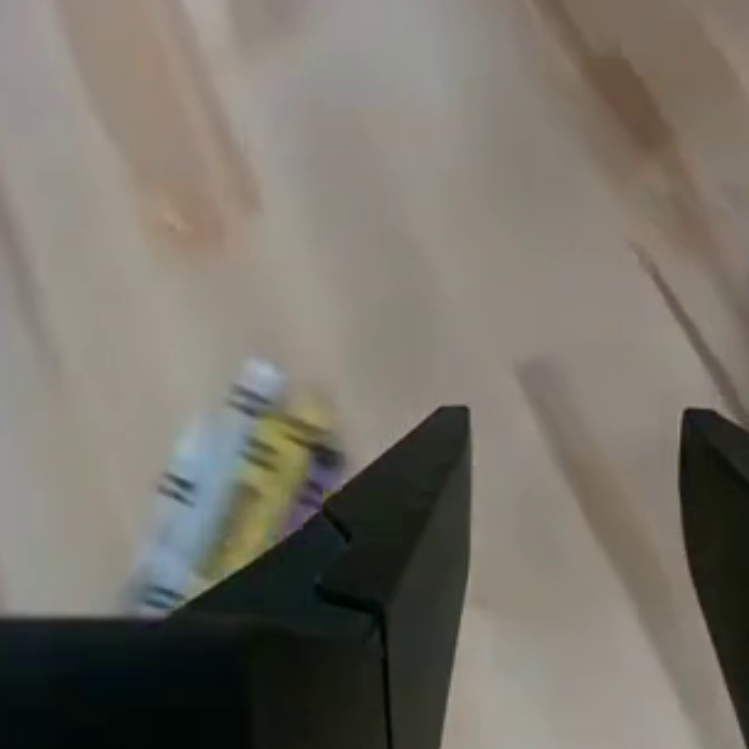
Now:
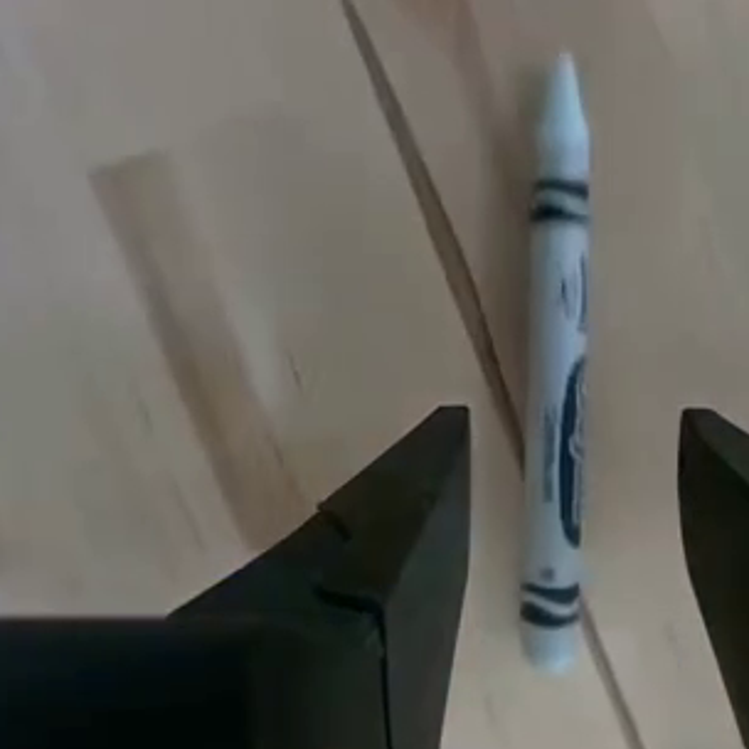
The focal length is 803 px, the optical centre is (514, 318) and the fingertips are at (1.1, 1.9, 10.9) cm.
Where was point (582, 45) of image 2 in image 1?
out of view
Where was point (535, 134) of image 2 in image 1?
out of view
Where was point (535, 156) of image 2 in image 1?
out of view
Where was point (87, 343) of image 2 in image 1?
[520, 470]
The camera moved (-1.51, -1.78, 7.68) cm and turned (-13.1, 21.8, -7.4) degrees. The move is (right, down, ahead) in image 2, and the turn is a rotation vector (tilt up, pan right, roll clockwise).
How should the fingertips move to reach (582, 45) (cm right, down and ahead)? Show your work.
Same point in image 1: out of view, so can't triangulate
Depth ≈ 12.1 cm
Right of the camera = (x - centre x) · depth / focal length = (582 - 514) · 12.1 / 803 = 1.0 cm
Down from the camera = (y - centre y) · depth / focal length = (45 - 318) · 12.1 / 803 = -4.1 cm
From the fingertips = (right, down, depth) - fingertips = (1.0, -4.1, 12.1) - (1.1, 1.9, 10.9) = (-0.1, -6.0, 1.2) cm
Would the fingertips close on that exact spot? no
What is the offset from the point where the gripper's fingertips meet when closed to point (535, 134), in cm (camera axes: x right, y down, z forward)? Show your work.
Same point in image 1: out of view, so can't triangulate
Depth ≈ 12.1 cm
Right of the camera = (x - centre x) · depth / focal length = (535 - 514) · 12.1 / 803 = 0.3 cm
Down from the camera = (y - centre y) · depth / focal length = (134 - 318) · 12.1 / 803 = -2.8 cm
From the fingertips = (right, down, depth) - fingertips = (0.3, -2.8, 12.1) - (1.1, 1.9, 10.9) = (-0.8, -4.7, 1.2) cm
Would the fingertips close on that exact spot? no
